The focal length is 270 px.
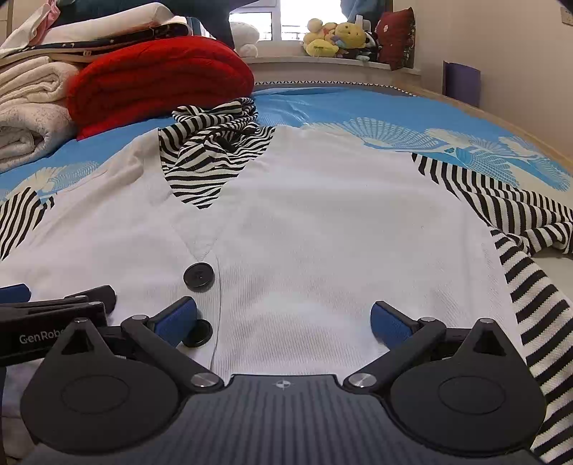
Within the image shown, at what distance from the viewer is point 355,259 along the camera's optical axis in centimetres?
19.1

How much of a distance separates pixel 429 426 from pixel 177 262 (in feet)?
0.599

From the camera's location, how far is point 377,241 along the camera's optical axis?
0.670ft

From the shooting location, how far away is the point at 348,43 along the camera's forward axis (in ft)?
3.725

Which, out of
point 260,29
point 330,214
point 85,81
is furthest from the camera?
point 260,29

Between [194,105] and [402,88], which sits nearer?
[194,105]

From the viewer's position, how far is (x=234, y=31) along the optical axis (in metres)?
1.001

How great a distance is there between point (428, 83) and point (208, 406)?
1.675m

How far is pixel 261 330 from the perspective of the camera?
0.475ft

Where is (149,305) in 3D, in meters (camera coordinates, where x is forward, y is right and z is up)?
(0.153, -0.086, -0.043)

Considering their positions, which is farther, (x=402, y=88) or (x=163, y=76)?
(x=402, y=88)

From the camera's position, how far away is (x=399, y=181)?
0.273 meters

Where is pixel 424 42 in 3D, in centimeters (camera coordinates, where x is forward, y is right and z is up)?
(103.3, 78.7, 109.8)

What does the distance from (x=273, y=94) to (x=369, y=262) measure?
0.852m

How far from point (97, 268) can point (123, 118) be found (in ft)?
2.236

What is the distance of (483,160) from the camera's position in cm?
38.6

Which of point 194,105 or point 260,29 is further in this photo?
point 260,29

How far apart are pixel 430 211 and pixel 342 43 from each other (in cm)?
139.3

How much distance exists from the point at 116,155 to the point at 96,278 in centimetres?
25.8

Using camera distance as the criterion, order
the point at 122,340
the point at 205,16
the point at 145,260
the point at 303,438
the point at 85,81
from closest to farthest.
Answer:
1. the point at 303,438
2. the point at 122,340
3. the point at 145,260
4. the point at 85,81
5. the point at 205,16

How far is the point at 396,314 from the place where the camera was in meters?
0.108

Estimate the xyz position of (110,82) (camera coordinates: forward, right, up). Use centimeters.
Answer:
(54.4, -49.1, 44.5)

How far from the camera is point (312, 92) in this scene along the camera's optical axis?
0.879 meters
